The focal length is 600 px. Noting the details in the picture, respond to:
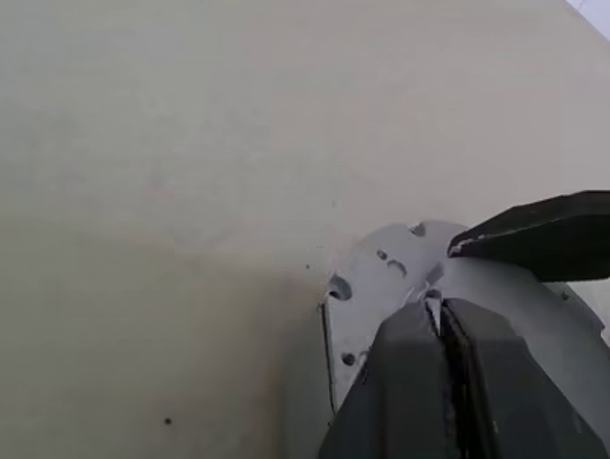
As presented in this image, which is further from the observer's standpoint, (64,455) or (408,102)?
(408,102)

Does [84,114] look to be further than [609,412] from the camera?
Yes

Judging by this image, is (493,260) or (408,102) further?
(408,102)

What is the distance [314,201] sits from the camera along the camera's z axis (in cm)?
20.9

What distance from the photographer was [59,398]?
0.127 m

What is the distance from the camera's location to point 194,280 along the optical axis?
16.3 centimetres

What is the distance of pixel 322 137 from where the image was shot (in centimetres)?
23.9

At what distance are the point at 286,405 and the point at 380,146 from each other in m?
0.137

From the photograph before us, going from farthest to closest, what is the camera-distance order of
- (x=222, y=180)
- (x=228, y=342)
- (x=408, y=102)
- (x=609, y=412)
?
(x=408, y=102), (x=222, y=180), (x=228, y=342), (x=609, y=412)

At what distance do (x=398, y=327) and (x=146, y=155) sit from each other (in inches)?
5.08

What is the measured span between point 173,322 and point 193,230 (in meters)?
0.034

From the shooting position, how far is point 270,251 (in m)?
0.183

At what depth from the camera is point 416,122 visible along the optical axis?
0.282 metres

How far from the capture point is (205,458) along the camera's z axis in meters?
0.129

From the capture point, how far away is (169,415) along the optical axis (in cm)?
13.3

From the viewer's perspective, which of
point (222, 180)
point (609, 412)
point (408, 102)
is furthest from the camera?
point (408, 102)

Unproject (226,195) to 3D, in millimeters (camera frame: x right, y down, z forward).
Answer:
(-24, -10, 193)

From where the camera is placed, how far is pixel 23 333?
0.134 meters

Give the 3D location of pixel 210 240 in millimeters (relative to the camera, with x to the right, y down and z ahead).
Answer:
(-27, 4, 176)

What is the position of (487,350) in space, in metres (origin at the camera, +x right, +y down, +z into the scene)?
(0.023, 0.015, 0.071)

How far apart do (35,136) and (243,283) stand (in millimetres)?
72

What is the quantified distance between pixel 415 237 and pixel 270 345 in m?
0.047

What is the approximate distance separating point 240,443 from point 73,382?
1.50 inches
